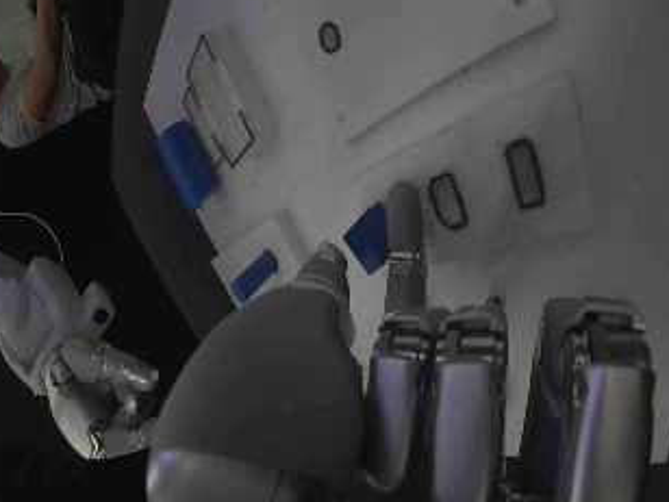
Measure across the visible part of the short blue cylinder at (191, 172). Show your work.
Physical size ≈ 6.1 cm
Opposite edges: (170, 128), (204, 200)
Size in the image = √((204 − 170)² + (200 − 128)²) = 80 px
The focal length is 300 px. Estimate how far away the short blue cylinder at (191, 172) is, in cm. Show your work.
Distance = focal length × physical size / size in the image = 300 × 6.1 / 80 = 22.9 cm
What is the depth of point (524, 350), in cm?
15.9
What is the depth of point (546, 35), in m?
0.084
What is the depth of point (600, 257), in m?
0.110
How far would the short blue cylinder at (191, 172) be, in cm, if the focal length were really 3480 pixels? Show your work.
Distance = focal length × physical size / size in the image = 3480 × 6.1 / 80 = 265.4 cm
